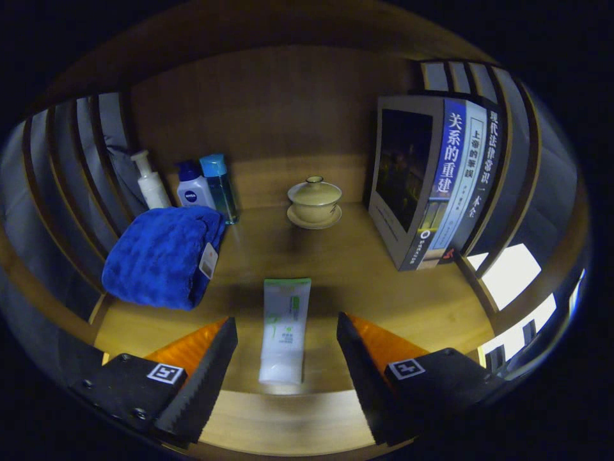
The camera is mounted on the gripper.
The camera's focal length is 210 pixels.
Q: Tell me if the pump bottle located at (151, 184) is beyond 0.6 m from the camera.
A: no
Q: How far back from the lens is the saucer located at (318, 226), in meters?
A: 0.35 m
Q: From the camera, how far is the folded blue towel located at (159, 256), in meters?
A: 0.23 m
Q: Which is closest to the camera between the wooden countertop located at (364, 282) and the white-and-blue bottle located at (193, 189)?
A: the wooden countertop
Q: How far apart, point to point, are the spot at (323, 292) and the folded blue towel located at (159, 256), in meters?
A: 0.22 m
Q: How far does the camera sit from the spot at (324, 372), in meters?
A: 0.16 m
